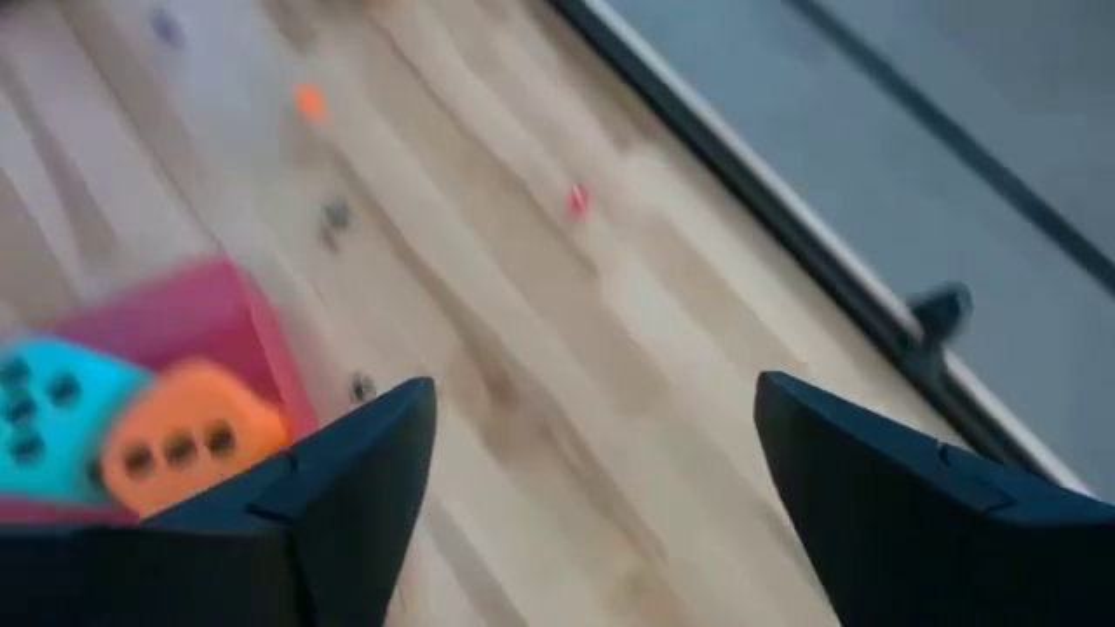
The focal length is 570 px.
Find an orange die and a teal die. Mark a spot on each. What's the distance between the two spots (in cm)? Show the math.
Orange die: pixel (199, 429), depth ~ 31.3 cm
Teal die: pixel (72, 385), depth ~ 31.9 cm
Gap across the image ~ 8.0 cm
Depth gap = 31.9 - 31.3 = 0.6 cm
Total distance = sqrt(gap across the image**2 + depth gap**2) = sqrt(8.0**2 + 0.6**2) = 8.0 cm
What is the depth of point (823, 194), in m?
1.425
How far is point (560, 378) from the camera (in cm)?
41.0
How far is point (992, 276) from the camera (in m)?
1.375
